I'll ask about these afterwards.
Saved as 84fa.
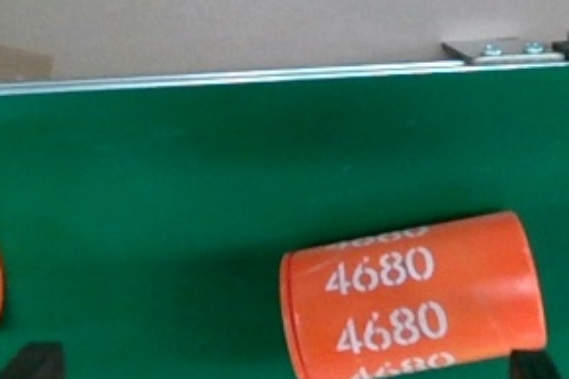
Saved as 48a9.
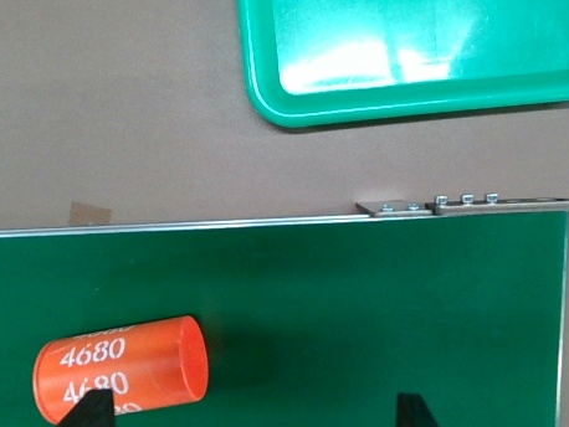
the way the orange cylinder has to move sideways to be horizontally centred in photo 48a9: right.
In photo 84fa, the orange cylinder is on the right.
